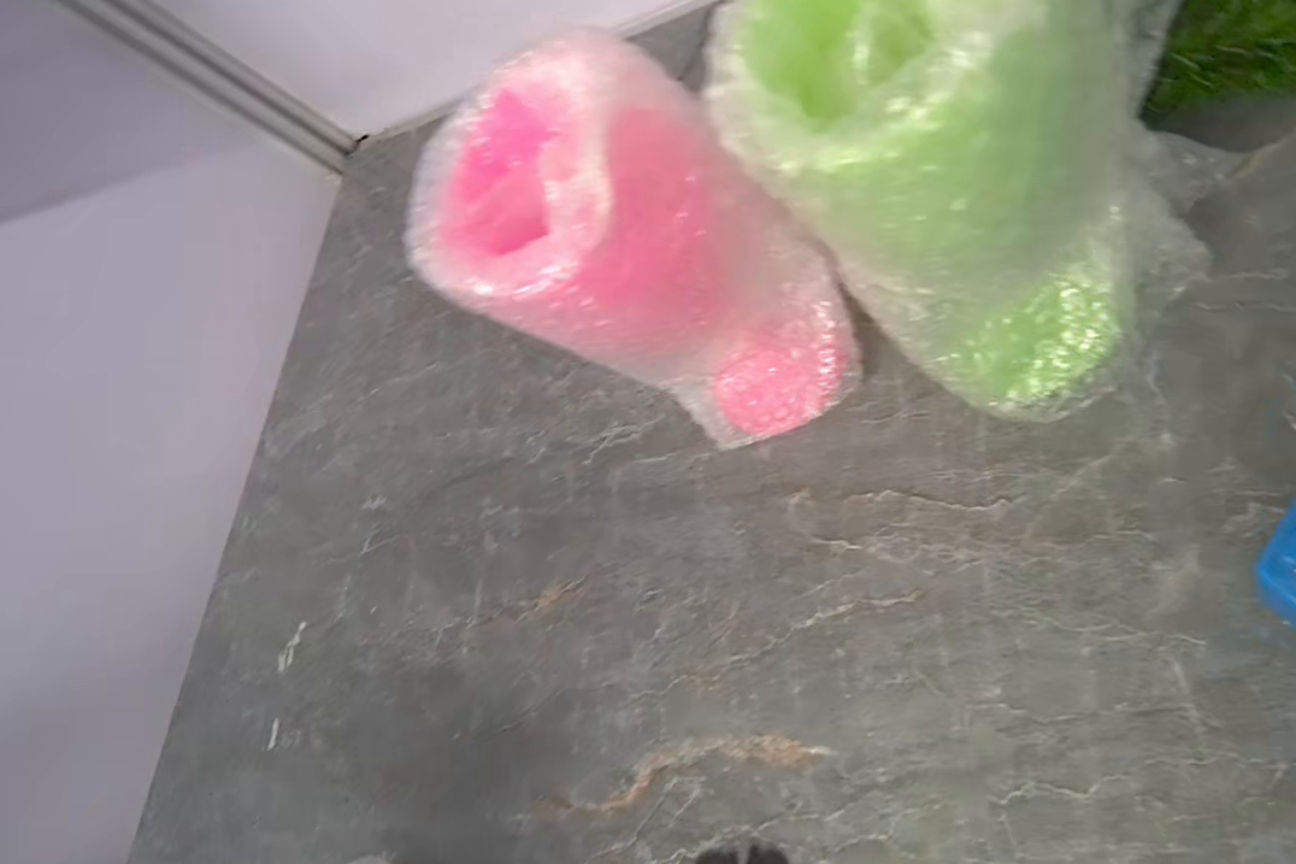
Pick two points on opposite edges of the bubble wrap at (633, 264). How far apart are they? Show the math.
True span ≈ 18.5 cm
Edge pixels: (469, 100), (795, 426)
Apparent span = √((795 - 469)² + (426 - 100)²) = 461 px
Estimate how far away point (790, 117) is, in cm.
20.3
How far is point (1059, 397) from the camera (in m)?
0.31
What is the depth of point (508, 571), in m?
0.47
